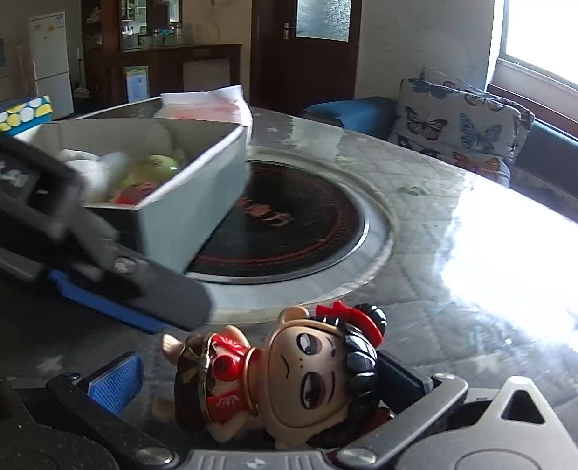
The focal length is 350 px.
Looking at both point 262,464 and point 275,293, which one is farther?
point 275,293

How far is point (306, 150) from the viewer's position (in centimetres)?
47.2

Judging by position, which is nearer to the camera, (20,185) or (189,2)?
(20,185)

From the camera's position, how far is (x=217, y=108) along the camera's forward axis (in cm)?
42.6

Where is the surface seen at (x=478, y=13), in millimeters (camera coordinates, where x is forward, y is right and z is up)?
(1359, 1029, 1199)

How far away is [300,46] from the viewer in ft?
7.495

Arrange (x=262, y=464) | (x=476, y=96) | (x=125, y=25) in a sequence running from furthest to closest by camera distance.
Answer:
(x=125, y=25), (x=476, y=96), (x=262, y=464)

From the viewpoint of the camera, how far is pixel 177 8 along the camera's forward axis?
246.6 cm

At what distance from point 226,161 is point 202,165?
1.81 inches

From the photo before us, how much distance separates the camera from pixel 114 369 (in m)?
0.094

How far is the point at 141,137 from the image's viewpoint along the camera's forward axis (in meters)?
0.336

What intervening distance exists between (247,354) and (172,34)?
289.3 centimetres

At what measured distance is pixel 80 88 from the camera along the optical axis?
3.468 m

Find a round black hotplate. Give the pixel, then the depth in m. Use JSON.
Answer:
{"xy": [293, 227], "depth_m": 0.302}

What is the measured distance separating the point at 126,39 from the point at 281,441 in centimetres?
463.7

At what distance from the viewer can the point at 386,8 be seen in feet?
5.349

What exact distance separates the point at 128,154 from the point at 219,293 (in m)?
0.221

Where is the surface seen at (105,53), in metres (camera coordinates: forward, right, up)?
(3.367, -2.131, 2.282)
